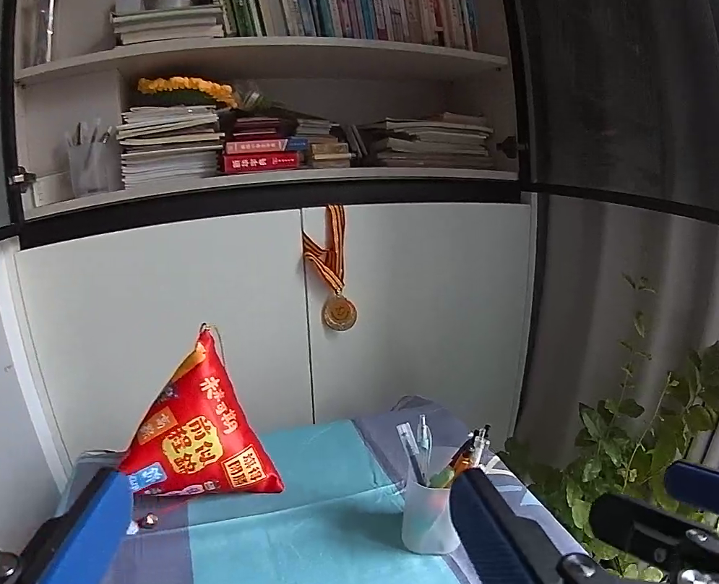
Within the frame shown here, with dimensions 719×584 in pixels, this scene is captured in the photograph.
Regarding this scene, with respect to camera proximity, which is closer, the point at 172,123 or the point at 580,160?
the point at 172,123

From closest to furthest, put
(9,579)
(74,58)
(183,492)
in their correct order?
1. (9,579)
2. (183,492)
3. (74,58)

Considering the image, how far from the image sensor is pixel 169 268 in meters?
0.701

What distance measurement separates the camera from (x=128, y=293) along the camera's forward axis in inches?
26.88

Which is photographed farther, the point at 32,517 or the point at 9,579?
the point at 32,517

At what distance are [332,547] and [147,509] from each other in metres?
0.228

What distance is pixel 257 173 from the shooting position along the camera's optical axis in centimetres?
73.8

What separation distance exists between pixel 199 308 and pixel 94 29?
589 mm

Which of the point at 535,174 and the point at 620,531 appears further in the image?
the point at 535,174

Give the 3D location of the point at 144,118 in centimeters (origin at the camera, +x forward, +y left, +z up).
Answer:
(70.8, 38.1, 33.4)

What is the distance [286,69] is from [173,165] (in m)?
0.375

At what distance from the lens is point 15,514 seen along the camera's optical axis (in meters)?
0.610

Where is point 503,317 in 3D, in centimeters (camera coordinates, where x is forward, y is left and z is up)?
(97.4, -32.8, -5.1)

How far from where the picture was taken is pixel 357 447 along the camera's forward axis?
23.01 inches

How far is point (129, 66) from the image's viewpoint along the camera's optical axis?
665 millimetres

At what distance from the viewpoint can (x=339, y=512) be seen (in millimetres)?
456

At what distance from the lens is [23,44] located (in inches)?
21.44

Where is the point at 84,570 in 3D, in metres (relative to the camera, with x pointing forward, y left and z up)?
(0.071, 0.061, -0.062)

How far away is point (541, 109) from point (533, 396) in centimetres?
70.2

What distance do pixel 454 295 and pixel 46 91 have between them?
35.79 inches

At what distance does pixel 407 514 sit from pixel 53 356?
660 mm

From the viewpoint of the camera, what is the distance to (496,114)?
3.125 ft

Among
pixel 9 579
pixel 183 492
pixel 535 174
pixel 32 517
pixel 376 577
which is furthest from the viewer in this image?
pixel 535 174
